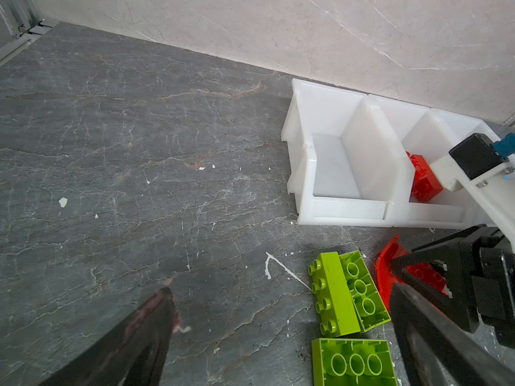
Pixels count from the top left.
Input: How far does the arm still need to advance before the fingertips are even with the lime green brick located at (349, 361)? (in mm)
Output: 36 millimetres
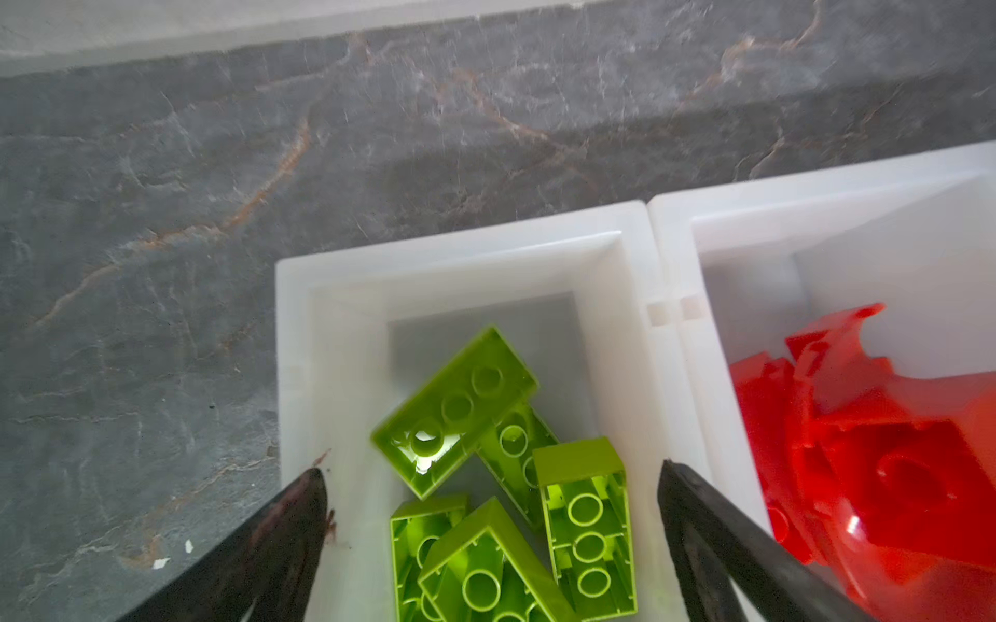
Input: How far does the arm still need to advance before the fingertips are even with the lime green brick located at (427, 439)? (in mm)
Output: 35 millimetres
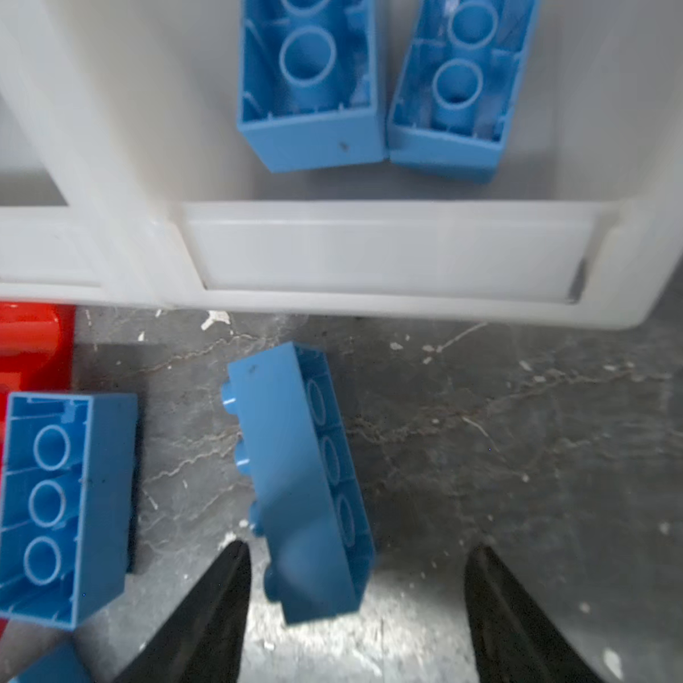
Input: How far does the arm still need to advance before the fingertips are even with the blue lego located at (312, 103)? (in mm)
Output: 40 millimetres
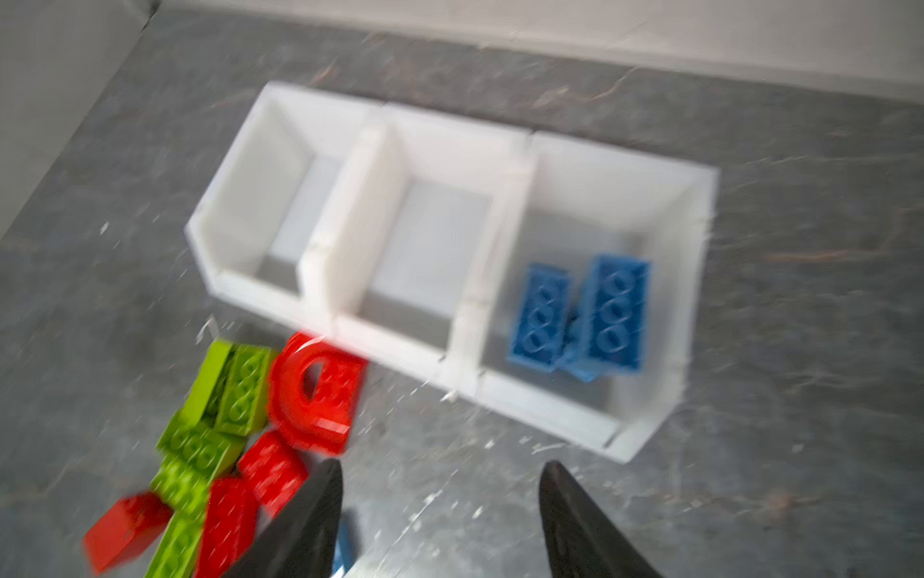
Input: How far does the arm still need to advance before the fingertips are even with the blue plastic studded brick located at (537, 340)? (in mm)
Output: 122 millimetres
